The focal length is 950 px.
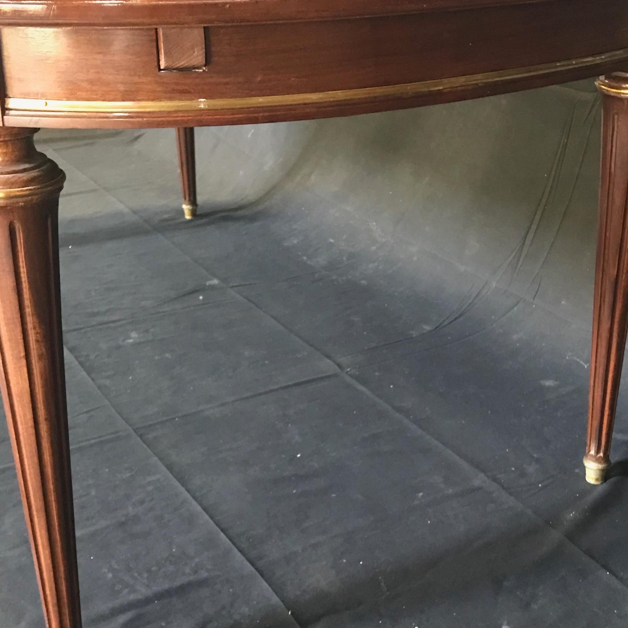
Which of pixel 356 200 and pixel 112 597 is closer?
pixel 112 597

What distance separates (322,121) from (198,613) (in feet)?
4.72

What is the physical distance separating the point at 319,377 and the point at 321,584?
18.2 inches

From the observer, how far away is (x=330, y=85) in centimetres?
69

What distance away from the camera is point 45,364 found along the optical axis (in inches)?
30.6

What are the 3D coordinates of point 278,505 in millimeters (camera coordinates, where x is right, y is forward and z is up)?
(-43, 1177, -236)

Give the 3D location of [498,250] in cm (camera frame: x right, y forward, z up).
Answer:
(34, 170, 12)

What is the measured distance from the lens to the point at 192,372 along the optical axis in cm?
149

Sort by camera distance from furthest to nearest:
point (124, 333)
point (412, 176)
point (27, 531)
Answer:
point (412, 176) > point (124, 333) > point (27, 531)

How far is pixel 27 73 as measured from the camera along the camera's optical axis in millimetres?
664

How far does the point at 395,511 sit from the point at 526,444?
0.78 ft

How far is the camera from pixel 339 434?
1.32 metres

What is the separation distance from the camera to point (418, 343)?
1563 mm

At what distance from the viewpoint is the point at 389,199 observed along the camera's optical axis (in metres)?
1.97

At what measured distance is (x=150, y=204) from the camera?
2234 millimetres

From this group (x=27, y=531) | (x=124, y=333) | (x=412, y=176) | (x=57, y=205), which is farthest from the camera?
(x=412, y=176)

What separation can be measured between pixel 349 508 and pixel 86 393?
0.48 metres

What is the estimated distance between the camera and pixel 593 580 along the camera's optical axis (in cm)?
104

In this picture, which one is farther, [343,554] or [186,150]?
[186,150]

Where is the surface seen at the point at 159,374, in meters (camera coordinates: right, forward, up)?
(-0.24, 1.49, -0.09)

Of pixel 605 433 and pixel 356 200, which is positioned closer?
pixel 605 433

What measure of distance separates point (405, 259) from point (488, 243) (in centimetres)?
19

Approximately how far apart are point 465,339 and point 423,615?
2.11ft
